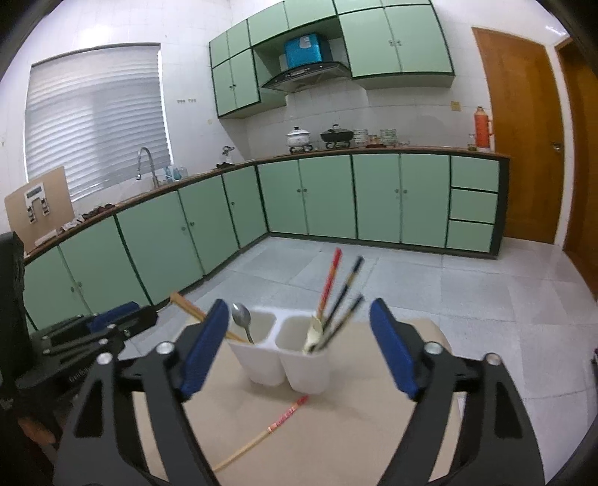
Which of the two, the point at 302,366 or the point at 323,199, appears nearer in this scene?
the point at 302,366

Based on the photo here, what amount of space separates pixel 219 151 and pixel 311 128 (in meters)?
1.03

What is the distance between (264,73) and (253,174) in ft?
3.51

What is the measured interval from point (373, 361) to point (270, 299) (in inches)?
43.30

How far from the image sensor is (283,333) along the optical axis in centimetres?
30.7

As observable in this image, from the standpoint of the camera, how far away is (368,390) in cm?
29.7

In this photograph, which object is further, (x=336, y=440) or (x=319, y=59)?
(x=319, y=59)

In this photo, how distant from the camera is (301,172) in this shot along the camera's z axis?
6.066 ft

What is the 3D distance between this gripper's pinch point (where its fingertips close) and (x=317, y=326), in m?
0.19

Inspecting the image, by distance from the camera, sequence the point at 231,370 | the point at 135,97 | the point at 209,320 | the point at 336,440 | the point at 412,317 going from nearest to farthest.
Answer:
the point at 209,320
the point at 336,440
the point at 231,370
the point at 412,317
the point at 135,97

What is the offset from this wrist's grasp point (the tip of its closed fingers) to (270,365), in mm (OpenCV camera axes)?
(-46, 140, 173)

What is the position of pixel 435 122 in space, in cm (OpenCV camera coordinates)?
(116.0, -106.0, 151.9)

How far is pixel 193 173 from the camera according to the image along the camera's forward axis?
203.6cm

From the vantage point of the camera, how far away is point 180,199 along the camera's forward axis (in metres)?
1.41

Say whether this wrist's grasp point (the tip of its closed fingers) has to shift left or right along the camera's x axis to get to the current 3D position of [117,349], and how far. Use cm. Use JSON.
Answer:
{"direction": "left", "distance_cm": 12.5}

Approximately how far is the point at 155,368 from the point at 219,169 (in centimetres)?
195.7

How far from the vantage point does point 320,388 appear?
1.003 feet

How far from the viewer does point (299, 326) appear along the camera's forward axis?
0.32m

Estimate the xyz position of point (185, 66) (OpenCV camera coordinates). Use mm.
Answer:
(-1209, -1870, 1617)

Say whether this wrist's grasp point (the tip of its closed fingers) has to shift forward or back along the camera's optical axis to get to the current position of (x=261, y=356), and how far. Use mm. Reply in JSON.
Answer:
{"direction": "forward", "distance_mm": 158}

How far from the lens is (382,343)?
0.10m

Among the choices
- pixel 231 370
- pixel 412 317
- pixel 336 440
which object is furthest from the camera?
pixel 412 317

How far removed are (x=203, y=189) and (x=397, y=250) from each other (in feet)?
5.15

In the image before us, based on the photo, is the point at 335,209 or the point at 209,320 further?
the point at 335,209

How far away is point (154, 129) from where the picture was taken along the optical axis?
157.8cm

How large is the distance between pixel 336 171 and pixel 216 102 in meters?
1.60

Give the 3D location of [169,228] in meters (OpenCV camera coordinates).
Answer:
(-0.889, -0.111, 1.372)
